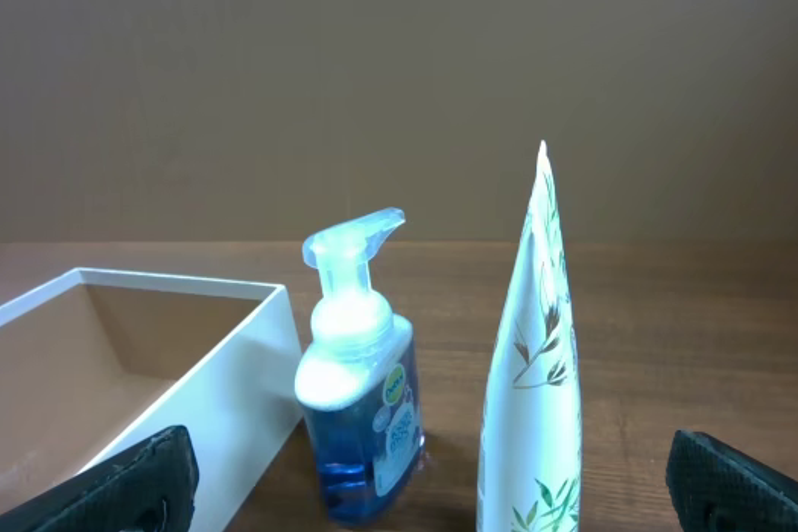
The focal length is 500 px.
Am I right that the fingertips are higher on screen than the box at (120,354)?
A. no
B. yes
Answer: A.
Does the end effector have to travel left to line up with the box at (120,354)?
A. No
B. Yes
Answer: B.
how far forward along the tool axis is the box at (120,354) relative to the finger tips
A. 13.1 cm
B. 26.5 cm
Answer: B.
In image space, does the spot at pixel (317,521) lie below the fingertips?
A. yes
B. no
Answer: A.
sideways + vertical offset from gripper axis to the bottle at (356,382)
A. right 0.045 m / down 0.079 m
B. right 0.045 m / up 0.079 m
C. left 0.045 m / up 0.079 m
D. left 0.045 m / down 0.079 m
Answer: D.
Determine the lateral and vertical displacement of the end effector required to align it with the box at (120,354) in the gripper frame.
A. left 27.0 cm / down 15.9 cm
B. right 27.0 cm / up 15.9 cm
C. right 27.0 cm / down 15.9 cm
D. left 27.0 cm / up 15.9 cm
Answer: A.
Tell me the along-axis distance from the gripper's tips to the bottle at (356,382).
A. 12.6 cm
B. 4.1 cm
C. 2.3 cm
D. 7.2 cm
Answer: A.
